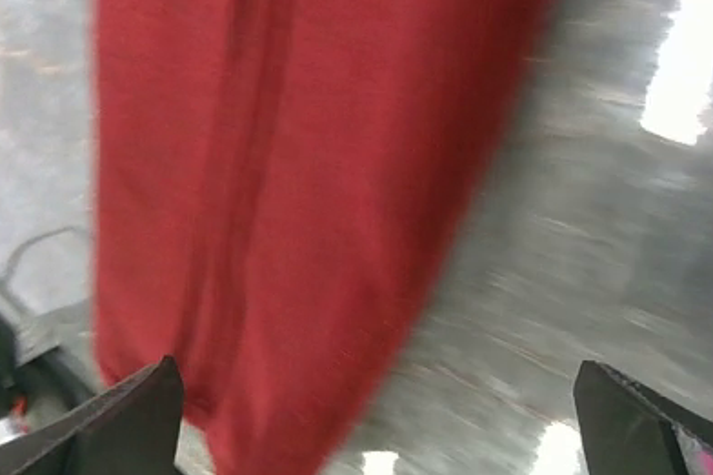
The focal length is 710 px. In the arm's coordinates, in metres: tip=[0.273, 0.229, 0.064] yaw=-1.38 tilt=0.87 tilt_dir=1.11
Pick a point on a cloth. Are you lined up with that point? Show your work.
Cloth: at (321, 11)
Going straight down, the gripper lands at: (519, 305)
Offset right in the picture ≈ -0.062 m
Offset up in the picture ≈ 0.071 m
Picture right, in the arm's axes = (cos(yaw), sin(yaw)) = (cos(-1.38), sin(-1.38)) = (0.190, -0.982)
Picture up, in the arm's axes = (-sin(yaw), cos(yaw)) = (0.982, 0.190)
Move = offset right · picture right + offset up · picture up = -0.062 · (0.190, -0.982) + 0.071 · (0.982, 0.190) = (0.058, 0.074) m
Goal = tip + move = (0.273, 0.229) + (0.058, 0.074) = (0.331, 0.303) m
Distance to move = √(0.058² + 0.074²) = 0.094 m
Lined up (within 0.02 m)? 0.094 ≥ 0.02, so no
